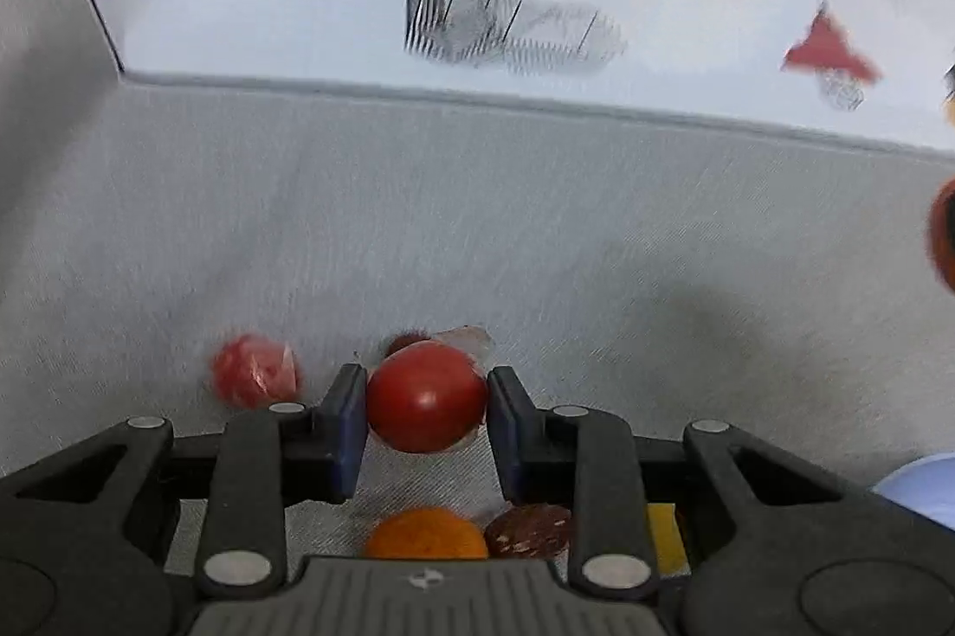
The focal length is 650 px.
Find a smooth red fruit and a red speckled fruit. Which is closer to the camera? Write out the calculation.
Smooth red fruit: pixel (426, 398), depth ≈ 13.8 cm
Red speckled fruit: pixel (255, 372), depth ≈ 20.2 cm
Comparison: 13.8 < 20.2
Closer to the camera: smooth red fruit
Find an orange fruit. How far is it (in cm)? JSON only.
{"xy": [424, 536], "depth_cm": 17.4}
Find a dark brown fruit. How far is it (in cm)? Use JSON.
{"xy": [530, 531], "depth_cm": 18.7}
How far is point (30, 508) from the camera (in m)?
0.063
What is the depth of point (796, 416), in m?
0.226
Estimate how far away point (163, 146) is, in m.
0.288
